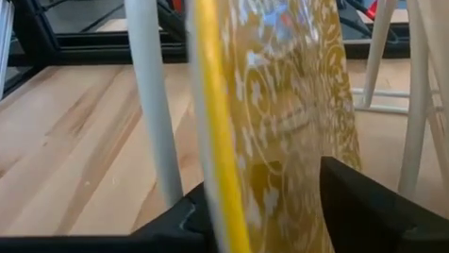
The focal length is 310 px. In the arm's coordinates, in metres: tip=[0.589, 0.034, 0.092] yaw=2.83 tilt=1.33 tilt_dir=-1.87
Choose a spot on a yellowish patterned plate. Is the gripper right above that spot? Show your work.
Yellowish patterned plate: at (283, 74)
Going straight down, the gripper lands at: (292, 169)
Gap right in the picture ≈ -0.002 m
Gap up in the picture ≈ 0.013 m
Picture right, in the arm's axes = (cos(yaw), sin(yaw)) = (cos(2.83), sin(2.83)) = (-0.952, 0.307)
Picture up, in the arm's axes = (-sin(yaw), cos(yaw)) = (-0.307, -0.952)
Move = gap right × picture right + gap up × picture up = -0.002 × (-0.952, 0.307) + 0.013 × (-0.307, -0.952) = (-0.002, -0.013) m
Goal = tip + move = (0.589, 0.034) + (-0.002, -0.013) = (0.587, 0.021) m
Length of the move = √((-0.002)² + (-0.013)²) = 0.013 m
Lined up (within 0.02 m)? 0.013 < 0.02, so yes
